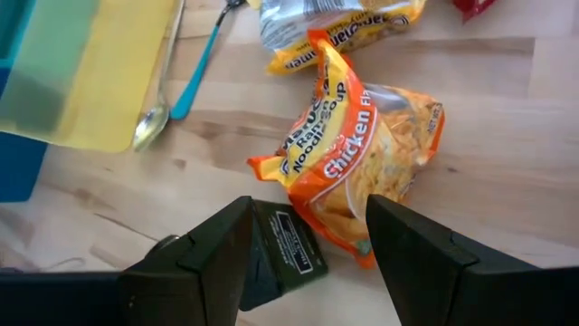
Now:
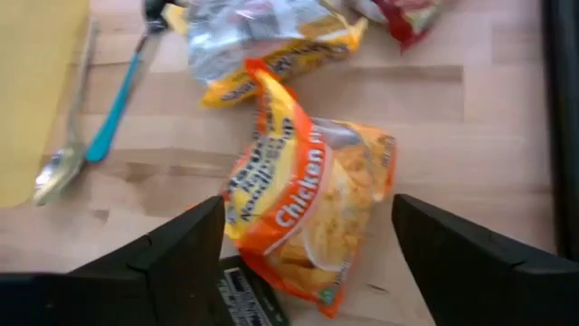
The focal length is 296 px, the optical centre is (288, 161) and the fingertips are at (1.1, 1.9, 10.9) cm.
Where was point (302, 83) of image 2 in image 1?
[362, 54]
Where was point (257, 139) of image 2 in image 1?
[314, 104]
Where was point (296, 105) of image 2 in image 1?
[350, 71]
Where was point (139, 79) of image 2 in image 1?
[217, 49]
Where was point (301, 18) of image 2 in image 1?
out of view
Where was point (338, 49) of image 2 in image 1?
[399, 21]
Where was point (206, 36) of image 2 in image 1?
[276, 9]
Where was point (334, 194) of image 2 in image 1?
[378, 152]
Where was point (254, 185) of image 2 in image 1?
[307, 141]
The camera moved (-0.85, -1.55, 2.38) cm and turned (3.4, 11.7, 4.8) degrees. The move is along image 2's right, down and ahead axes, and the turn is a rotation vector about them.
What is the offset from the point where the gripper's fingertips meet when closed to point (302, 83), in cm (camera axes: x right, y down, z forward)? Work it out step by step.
Same point in image 1: (362, 54)
Lens distortion: small
With the camera's turn undone = (362, 54) rotated by (-3.4, -11.7, -4.8) degrees = (291, 73)
Parallax in x = 291 - 302 = -11 px
Pixels from centre = 291 - 288 = 3 px
Depth = (focal length * move right - pixels from centre * move ahead) / parallax = (296 * (-0.85) - 3 * 2.38) / (-11) = (-251.6 - 7.14) / (-11) = -258.74 / (-11) = 23.5 cm
Right of the camera = (x - centre x) * depth / focal length = (302 - 288) * 23.5 / 296 = 1.1 cm
Down from the camera = (y - centre y) * depth / focal length = (83 - 161) * 23.5 / 296 = -6.2 cm
Offset = (right, down, depth) - fingertips = (1.1, -6.2, 23.5) - (1.1, 1.9, 10.9) = (0.0, -8.1, 12.6) cm
Between the fingers? no
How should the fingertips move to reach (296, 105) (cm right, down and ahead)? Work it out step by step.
Same point in image 1: (350, 71)
Lens distortion: small
With the camera's turn undone = (350, 71) rotated by (-3.4, -11.7, -4.8) degrees = (282, 89)
Parallax in y = 89 - 105 = -16 px
Pixels from centre = 89 - 161 = -72 px
Depth = (focal length * move down - pixels from centre * move ahead) / parallax = (296 * (-1.55) - (-72) * 2.38) / (-16) = (-458.8 - (-171.36)) / (-16) = -287.44 / (-16) = 18.0 cm
Right of the camera = (x - centre x) * depth / focal length = (296 - 288) * 18.0 / 296 = 0.5 cm
Down from the camera = (y - centre y) * depth / focal length = (105 - 161) * 18.0 / 296 = -3.4 cm
Offset = (right, down, depth) - fingertips = (0.5, -3.4, 18.0) - (1.1, 1.9, 10.9) = (-0.6, -5.3, 7.1) cm
Between the fingers? no
